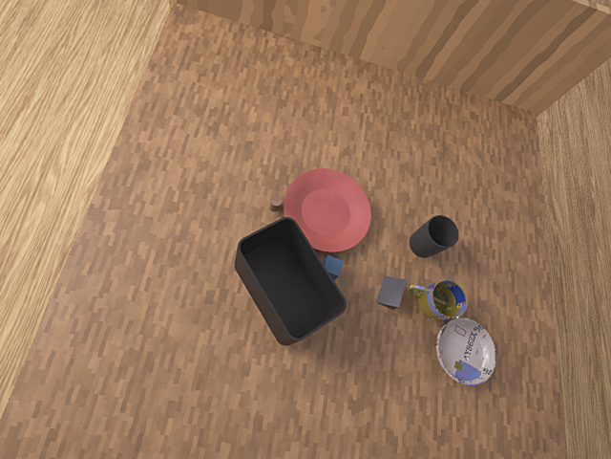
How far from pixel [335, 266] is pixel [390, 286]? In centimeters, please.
13.7
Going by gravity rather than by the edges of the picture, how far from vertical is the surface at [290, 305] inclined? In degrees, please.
90
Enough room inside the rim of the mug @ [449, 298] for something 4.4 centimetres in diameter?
Yes
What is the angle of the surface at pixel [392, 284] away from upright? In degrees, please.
50
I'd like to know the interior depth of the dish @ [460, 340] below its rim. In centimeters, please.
2.2
